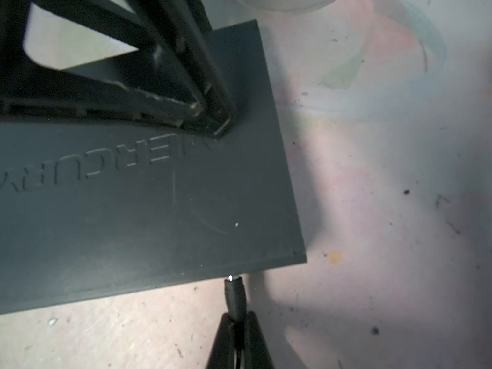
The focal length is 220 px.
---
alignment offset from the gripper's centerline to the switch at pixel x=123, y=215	left 4.8 centimetres and up 3.9 centimetres
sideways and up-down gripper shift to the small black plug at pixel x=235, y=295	right 0.0 centimetres and up 1.4 centimetres
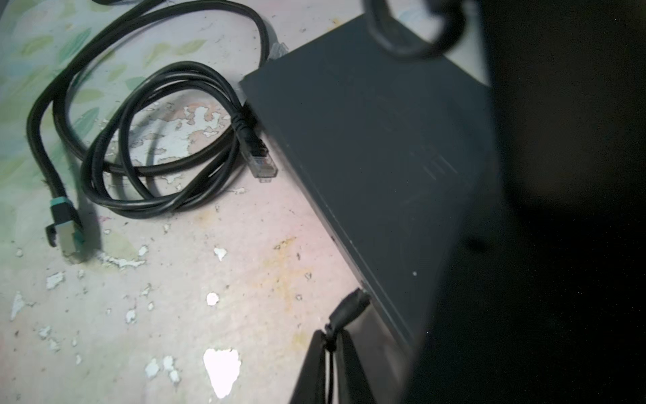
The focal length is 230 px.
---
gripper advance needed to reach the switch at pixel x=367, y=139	5.6 centimetres
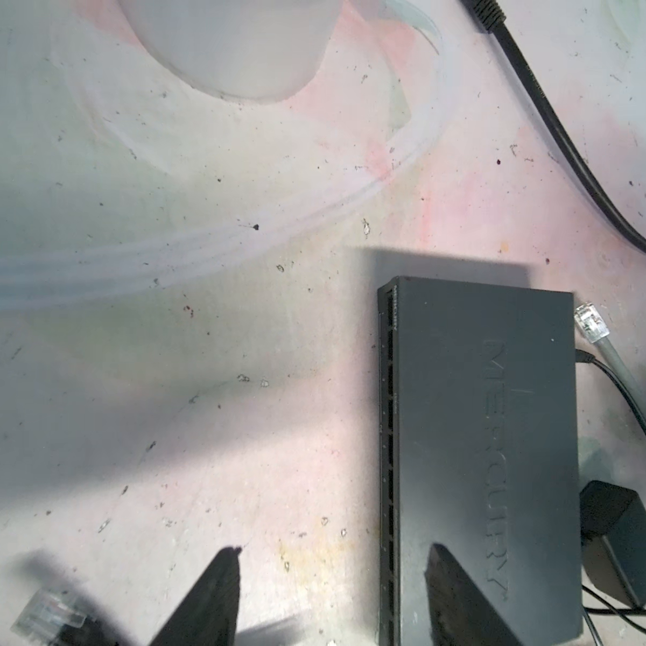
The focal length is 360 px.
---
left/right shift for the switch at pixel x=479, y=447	right 6.9 centimetres
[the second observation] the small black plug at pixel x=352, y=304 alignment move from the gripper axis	right 1.2 centimetres and up 0.3 centimetres
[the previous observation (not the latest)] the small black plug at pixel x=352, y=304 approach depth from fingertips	1.5 centimetres
